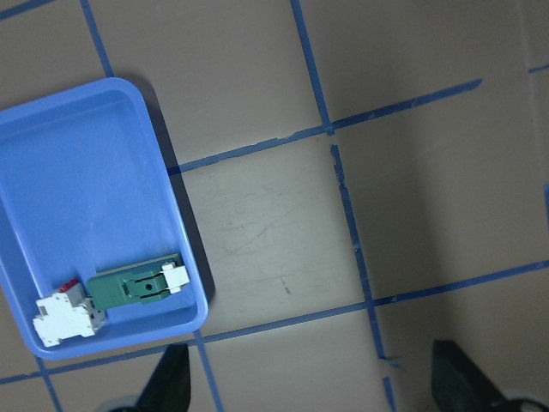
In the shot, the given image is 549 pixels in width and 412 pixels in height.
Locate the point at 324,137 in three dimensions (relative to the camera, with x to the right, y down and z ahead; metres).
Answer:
(0.051, -0.082, 0.474)

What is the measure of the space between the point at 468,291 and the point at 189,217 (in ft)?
1.225

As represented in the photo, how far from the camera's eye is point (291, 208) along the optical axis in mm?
501

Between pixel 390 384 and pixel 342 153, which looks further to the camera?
pixel 390 384

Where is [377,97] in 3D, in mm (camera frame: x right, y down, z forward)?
(110, -126, 459)

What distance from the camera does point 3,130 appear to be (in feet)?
1.562

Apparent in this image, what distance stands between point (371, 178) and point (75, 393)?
511 mm

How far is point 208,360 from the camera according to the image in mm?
570

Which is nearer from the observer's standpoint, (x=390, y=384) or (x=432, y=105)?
(x=432, y=105)

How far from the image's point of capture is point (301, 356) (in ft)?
1.846

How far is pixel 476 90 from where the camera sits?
451mm

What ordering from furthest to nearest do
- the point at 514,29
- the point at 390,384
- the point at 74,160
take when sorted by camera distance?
the point at 390,384 > the point at 74,160 > the point at 514,29

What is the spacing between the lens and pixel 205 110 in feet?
1.564

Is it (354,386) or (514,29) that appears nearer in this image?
(514,29)

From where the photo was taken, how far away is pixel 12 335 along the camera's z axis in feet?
1.797

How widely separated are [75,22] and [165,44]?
10.6 centimetres

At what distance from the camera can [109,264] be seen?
20.91 inches

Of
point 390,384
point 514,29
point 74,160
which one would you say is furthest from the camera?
point 390,384

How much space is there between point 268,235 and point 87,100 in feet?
0.865

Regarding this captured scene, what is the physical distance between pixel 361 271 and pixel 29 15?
0.502 metres

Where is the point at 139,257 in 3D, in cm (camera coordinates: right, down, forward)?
(-18.6, 6.5, 52.5)

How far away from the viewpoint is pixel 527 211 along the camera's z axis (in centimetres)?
48.8

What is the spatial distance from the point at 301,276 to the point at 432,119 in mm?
251
